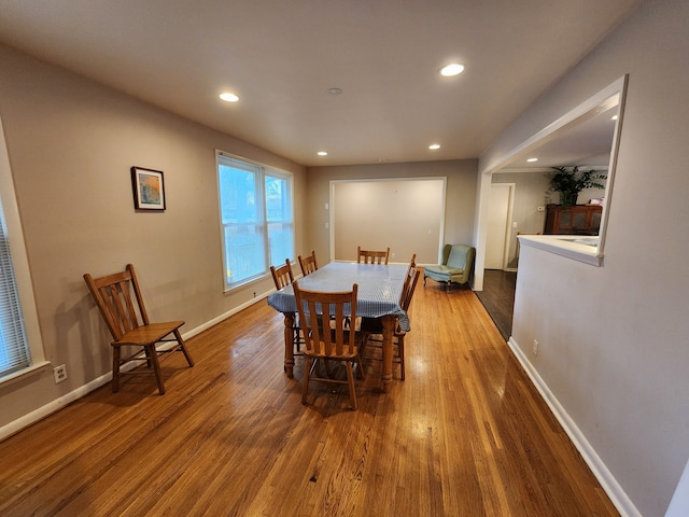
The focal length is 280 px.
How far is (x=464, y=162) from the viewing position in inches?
202

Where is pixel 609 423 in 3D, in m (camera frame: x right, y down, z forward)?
(1.35, 0.84, 1.42)

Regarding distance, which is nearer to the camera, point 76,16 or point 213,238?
point 76,16

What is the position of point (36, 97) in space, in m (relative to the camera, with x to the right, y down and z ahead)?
(-1.95, -1.02, 1.77)

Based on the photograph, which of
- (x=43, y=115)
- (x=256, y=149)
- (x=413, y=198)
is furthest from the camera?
(x=413, y=198)

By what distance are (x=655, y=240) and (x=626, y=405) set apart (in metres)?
0.78

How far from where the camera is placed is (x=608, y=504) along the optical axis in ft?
4.36

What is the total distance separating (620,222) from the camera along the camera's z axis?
1.40 metres

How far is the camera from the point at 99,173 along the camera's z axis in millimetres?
2158

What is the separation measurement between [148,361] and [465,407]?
105 inches

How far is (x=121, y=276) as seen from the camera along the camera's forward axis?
2.29 m

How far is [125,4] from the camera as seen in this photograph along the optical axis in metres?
1.31

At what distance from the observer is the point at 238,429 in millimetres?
1806

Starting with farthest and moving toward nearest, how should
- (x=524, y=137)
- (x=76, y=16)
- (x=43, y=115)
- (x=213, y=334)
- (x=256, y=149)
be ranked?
(x=256, y=149)
(x=213, y=334)
(x=524, y=137)
(x=43, y=115)
(x=76, y=16)

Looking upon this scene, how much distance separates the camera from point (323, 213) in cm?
598

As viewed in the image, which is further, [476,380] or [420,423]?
[476,380]

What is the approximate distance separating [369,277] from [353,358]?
1055 millimetres

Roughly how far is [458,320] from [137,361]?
139 inches

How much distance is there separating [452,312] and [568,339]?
6.85 feet

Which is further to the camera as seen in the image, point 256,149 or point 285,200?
point 285,200

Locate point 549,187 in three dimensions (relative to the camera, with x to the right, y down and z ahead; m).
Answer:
(4.27, -1.47, 5.82)

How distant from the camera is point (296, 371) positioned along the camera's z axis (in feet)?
8.16

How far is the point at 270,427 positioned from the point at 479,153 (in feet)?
15.9
